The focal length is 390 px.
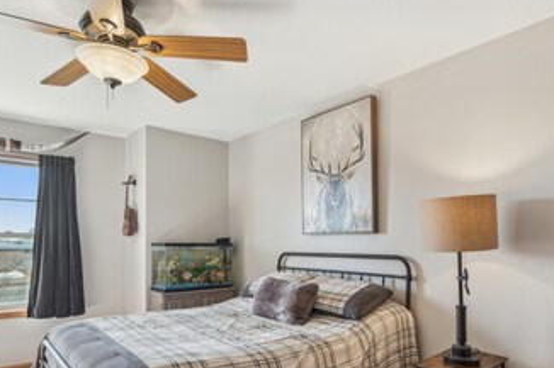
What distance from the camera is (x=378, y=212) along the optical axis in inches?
121

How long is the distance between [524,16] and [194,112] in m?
2.70

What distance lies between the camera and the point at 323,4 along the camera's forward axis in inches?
86.8

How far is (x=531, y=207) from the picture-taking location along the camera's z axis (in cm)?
224

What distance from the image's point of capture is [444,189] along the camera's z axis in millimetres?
2689

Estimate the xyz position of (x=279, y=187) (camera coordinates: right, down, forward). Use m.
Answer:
(0.04, 0.08, 4.10)

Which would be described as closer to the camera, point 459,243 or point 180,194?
point 459,243

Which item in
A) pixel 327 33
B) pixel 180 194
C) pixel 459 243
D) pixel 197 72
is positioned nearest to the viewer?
pixel 459 243

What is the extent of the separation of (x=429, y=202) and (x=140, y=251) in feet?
10.5

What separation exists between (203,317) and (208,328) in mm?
332

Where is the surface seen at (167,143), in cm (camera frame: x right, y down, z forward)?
(-119, -39, 445)

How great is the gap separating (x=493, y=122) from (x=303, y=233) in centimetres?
187

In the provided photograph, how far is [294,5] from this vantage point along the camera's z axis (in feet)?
7.30

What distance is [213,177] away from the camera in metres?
4.79

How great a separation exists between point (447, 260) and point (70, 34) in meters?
2.52

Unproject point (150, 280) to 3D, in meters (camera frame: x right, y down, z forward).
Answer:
(-1.34, 1.07, 4.07)

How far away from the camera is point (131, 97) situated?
3.51 m

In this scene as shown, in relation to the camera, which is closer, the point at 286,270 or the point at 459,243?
the point at 459,243

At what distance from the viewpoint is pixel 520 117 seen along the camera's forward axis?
7.77 ft

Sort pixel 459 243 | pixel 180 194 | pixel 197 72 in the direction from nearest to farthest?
pixel 459 243 < pixel 197 72 < pixel 180 194

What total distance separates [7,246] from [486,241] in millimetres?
4353

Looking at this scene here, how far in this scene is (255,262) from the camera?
4.31 metres
